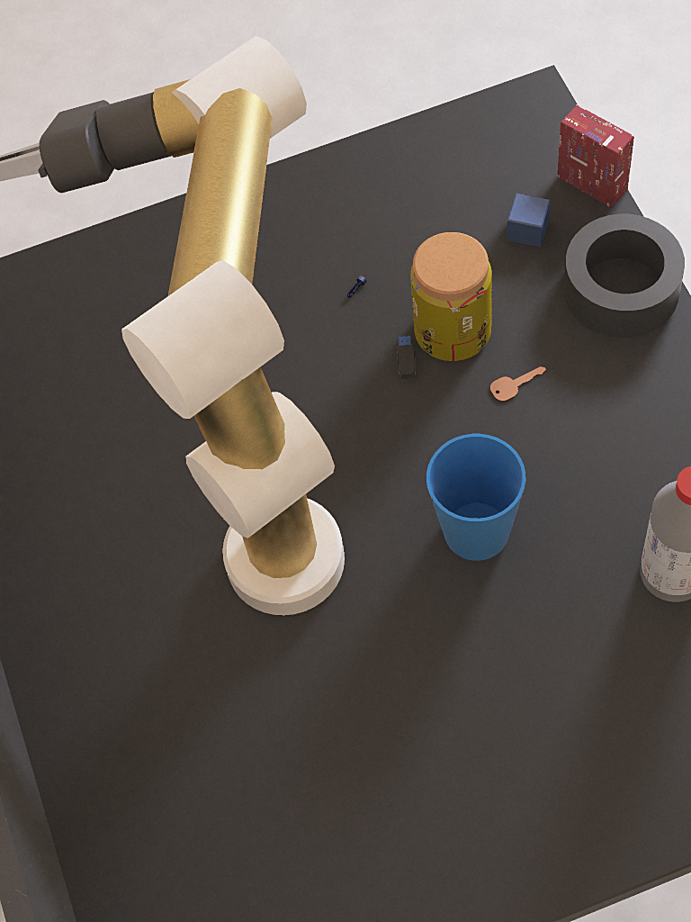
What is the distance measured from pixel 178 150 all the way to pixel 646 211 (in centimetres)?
131.8

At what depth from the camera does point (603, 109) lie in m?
2.698

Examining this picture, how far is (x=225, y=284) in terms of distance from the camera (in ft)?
3.879

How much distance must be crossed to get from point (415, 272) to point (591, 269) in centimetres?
22.4

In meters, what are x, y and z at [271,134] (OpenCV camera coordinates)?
(-0.067, -0.293, 1.440)

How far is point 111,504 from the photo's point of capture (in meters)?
1.531

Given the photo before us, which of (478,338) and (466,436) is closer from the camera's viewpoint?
(466,436)

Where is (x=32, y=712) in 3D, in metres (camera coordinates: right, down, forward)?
(-0.281, 0.226, 1.437)

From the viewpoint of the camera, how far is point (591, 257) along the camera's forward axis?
5.235ft

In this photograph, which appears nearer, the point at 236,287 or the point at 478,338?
the point at 236,287

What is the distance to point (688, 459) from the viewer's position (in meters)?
1.506

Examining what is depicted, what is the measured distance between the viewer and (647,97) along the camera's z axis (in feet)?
8.865

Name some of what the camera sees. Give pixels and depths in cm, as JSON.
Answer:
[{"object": "key", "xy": [512, 385], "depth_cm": 155.5}]

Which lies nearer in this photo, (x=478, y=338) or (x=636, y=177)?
(x=478, y=338)

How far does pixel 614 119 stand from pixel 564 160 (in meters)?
1.101

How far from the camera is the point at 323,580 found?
4.722 feet

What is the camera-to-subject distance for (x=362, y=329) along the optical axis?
1.603 m

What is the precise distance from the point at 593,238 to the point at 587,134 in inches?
4.11
